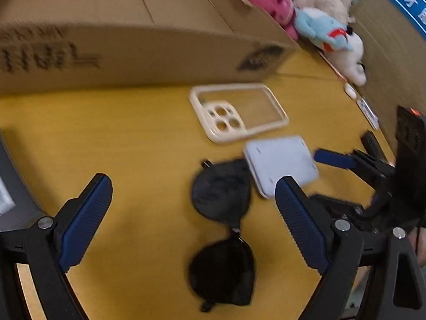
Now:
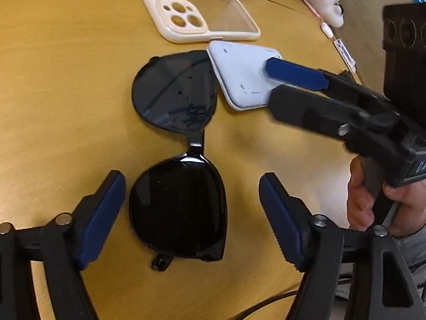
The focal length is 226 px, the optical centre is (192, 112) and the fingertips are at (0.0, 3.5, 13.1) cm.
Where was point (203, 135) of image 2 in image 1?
[240, 223]
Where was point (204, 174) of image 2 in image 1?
[240, 249]
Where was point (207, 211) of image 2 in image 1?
[243, 274]
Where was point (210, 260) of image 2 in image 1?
[242, 305]
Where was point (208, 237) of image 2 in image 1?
[242, 289]
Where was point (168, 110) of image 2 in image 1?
[217, 206]
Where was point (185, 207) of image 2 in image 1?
[228, 272]
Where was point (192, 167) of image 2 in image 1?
[232, 244]
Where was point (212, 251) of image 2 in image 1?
[244, 299]
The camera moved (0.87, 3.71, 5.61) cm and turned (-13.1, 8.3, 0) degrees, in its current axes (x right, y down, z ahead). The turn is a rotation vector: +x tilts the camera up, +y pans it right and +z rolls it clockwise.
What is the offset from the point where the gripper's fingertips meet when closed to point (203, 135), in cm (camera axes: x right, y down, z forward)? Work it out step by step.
Match in image 1: (240, 223)
Lens distortion: too large to triangulate
Depth ~ 14.4 cm
Right of the camera = (x - centre x) * depth / focal length = (203 - 192) * 14.4 / 226 = 0.7 cm
Down from the camera = (y - centre y) * depth / focal length = (135 - 112) * 14.4 / 226 = 1.5 cm
From the fingertips = (right, down, depth) - fingertips = (0.7, 1.5, 14.4) - (0.0, 3.5, 13.1) = (0.7, -2.0, 1.3) cm
If I closed now, would that point be between the fingertips? no
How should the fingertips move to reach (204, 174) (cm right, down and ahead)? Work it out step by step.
Match in image 1: (240, 249)
Lens distortion: too large to triangulate
Depth ~ 12.7 cm
Right of the camera = (x - centre x) * depth / focal length = (204 - 192) * 12.7 / 226 = 0.7 cm
Down from the camera = (y - centre y) * depth / focal length = (174 - 112) * 12.7 / 226 = 3.5 cm
From the fingertips = (right, down, depth) - fingertips = (0.7, 3.5, 12.7) - (0.0, 3.5, 13.1) = (0.7, 0.0, -0.4) cm
If I closed now, would that point be between the fingertips? yes
